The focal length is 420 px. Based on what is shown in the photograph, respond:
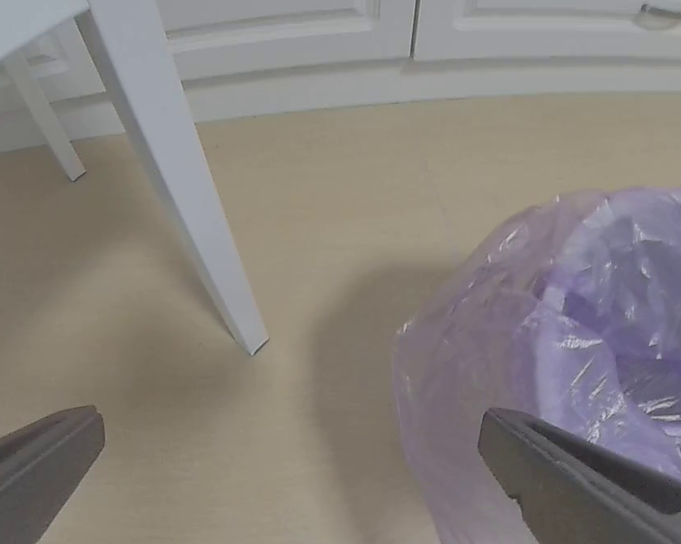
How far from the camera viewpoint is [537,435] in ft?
0.271

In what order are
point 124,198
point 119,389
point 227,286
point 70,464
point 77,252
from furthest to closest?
point 124,198
point 77,252
point 119,389
point 227,286
point 70,464

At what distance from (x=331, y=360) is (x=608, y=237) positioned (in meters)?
0.274

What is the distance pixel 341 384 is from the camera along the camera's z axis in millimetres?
398

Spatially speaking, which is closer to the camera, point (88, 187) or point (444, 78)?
point (88, 187)

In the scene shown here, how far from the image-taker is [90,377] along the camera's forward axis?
388mm

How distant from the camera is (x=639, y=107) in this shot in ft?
1.977

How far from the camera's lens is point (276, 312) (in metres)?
0.433

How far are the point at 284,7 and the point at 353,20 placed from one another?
3.45 inches

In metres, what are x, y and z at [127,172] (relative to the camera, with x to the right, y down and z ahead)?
(-0.293, -0.133, 0.522)

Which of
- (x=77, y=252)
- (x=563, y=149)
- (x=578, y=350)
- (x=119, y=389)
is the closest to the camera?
(x=578, y=350)

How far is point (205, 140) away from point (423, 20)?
13.24 inches

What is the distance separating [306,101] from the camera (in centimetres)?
56.4

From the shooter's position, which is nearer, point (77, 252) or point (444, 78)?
point (77, 252)

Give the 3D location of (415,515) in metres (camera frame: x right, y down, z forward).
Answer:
(0.068, 0.210, 0.343)

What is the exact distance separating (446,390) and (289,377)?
0.222 meters

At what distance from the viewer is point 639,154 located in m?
0.549

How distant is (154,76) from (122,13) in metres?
0.030

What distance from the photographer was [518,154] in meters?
0.544

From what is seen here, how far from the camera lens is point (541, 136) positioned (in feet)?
1.845

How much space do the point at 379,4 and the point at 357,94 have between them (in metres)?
0.145

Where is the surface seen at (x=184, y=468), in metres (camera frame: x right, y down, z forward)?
(-0.137, 0.182, 0.354)
